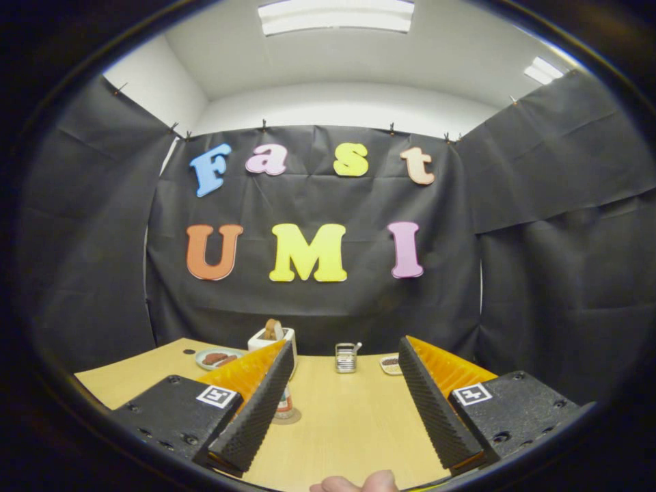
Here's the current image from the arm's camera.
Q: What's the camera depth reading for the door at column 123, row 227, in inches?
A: I don't see a door.
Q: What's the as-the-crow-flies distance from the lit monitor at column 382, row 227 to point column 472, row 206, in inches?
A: I don't see any lit monitor in this image.
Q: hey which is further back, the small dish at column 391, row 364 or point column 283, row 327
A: point column 283, row 327
